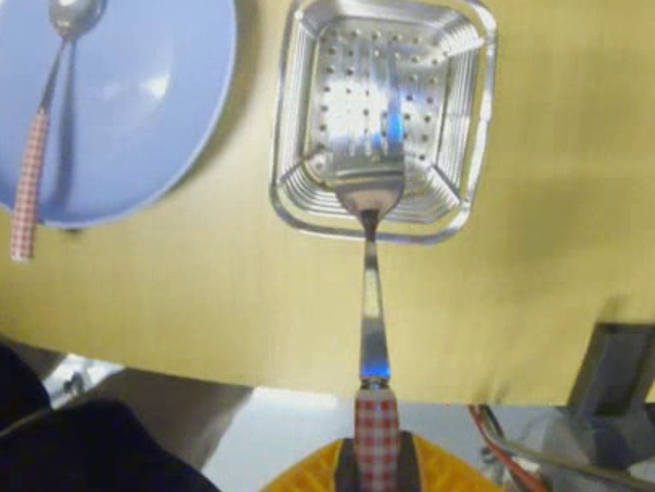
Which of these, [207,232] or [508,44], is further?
[207,232]

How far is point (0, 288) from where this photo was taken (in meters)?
0.31

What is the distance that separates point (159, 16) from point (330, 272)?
186 mm

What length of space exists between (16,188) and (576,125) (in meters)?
0.32

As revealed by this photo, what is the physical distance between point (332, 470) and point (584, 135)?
0.771 feet

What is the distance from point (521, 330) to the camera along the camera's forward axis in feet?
0.94

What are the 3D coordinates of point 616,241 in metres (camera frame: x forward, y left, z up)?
(0.271, -0.164, 0.002)

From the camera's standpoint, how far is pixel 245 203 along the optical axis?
11.05 inches

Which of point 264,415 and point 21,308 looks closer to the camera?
point 21,308

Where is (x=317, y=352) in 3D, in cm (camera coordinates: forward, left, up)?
(30.3, 0.6, -7.1)

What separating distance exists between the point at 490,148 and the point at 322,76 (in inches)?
3.81

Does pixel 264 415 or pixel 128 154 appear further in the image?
pixel 264 415

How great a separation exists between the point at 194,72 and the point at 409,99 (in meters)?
0.11

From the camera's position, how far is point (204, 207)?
0.28m

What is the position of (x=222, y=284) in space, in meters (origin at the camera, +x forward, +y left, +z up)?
(0.294, 0.060, -0.024)

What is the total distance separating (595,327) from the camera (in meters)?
0.28

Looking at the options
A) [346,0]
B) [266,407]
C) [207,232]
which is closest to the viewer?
[346,0]

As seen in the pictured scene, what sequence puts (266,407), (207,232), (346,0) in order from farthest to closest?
(266,407) > (207,232) > (346,0)

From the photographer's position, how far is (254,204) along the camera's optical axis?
0.921 ft

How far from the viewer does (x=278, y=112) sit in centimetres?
26.4

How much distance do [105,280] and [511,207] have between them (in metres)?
0.24

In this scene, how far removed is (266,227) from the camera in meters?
0.28

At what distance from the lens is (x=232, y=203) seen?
281 millimetres
